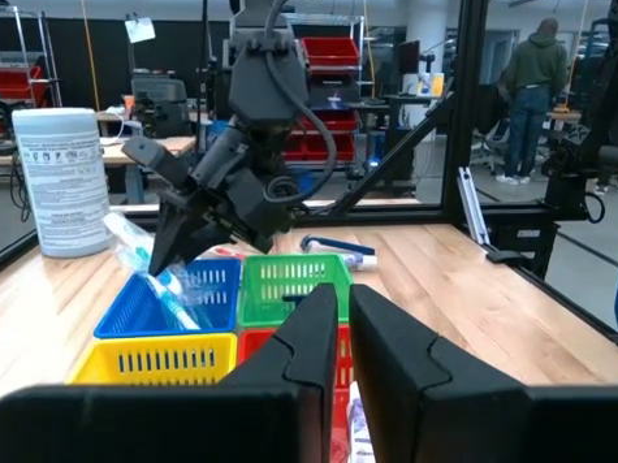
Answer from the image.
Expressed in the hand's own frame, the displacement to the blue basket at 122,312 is 17.6 cm to the left, 14.2 cm down and 23.6 cm forward.
